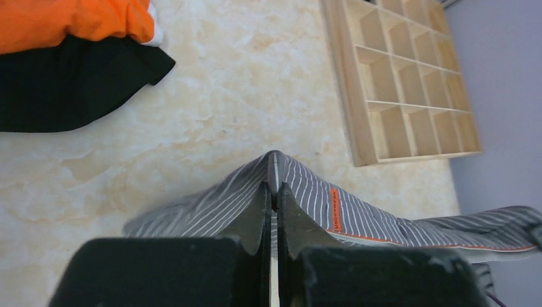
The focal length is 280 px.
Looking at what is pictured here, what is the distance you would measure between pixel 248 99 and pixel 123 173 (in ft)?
0.656

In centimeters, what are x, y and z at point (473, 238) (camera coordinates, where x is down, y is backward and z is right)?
(7.7, -24.9, 18.1)

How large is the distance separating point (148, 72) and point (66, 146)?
114 mm

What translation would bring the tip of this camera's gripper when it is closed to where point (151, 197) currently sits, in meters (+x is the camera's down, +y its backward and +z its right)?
(0.032, -0.167, -0.143)

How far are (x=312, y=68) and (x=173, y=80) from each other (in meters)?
0.256

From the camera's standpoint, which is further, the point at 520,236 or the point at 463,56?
the point at 463,56

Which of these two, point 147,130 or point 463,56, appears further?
point 463,56

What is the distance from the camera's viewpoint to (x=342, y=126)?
0.519m

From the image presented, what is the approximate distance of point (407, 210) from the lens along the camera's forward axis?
572mm

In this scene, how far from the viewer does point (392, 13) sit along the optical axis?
2.021 ft

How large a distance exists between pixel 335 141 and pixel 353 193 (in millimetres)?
98

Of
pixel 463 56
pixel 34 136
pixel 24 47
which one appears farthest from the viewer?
pixel 463 56

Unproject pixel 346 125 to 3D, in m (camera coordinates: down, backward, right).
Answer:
(-0.053, -0.524, 0.134)

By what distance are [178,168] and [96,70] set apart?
13.5cm

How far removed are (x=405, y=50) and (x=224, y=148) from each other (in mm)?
510

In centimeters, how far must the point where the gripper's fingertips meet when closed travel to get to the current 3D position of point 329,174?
33.8

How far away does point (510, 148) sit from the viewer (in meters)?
0.674

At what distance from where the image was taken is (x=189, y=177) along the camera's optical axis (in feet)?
1.131

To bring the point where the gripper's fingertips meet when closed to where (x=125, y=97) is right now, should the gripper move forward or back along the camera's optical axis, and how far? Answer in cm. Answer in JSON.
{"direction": "forward", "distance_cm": 14.4}

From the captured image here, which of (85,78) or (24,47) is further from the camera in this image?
(85,78)

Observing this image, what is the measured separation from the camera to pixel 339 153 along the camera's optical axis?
497 millimetres

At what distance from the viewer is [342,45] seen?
531mm

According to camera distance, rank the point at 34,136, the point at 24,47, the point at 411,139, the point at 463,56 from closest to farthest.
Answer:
1. the point at 24,47
2. the point at 34,136
3. the point at 411,139
4. the point at 463,56

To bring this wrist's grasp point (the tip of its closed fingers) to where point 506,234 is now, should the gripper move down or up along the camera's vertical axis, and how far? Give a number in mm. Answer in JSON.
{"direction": "down", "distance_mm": 53}

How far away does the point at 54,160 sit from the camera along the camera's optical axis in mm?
275

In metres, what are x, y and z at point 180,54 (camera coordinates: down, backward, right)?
(-0.135, -0.372, -0.129)

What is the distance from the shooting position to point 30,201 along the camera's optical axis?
0.849ft
